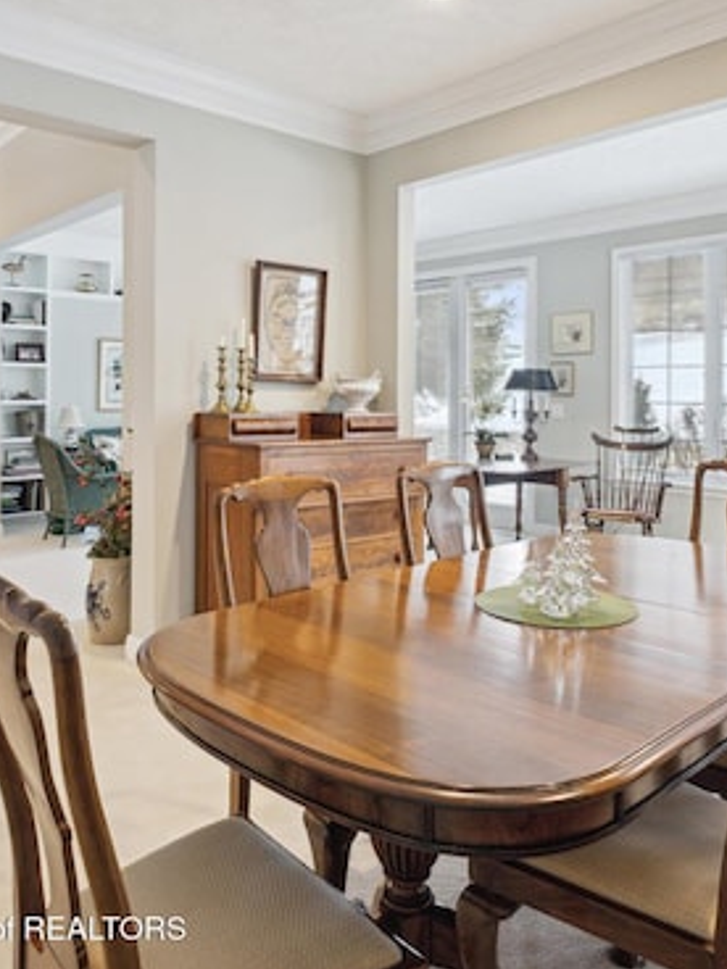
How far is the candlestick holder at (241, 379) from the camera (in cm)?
382.4
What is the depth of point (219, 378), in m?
3.78
